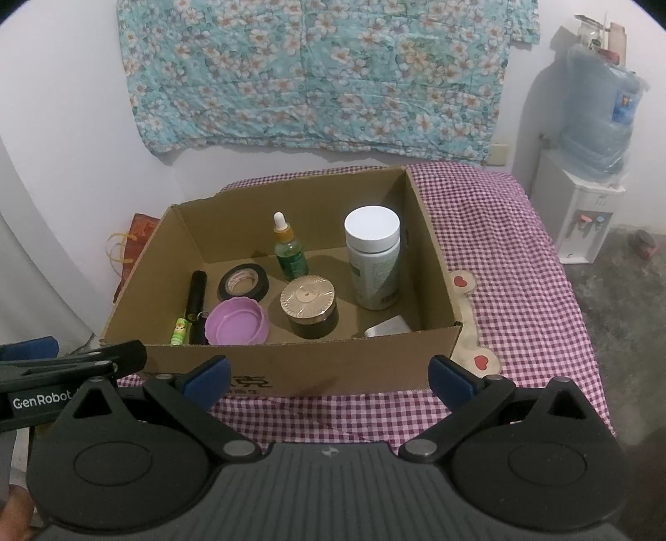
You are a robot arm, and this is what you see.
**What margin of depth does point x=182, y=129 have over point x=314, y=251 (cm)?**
51.6 cm

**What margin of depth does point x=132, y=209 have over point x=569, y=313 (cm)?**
59.4 cm

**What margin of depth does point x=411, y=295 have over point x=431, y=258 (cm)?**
9.7 cm

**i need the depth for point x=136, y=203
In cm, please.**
90.5 cm

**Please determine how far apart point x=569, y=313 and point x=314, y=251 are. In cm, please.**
34.6 cm

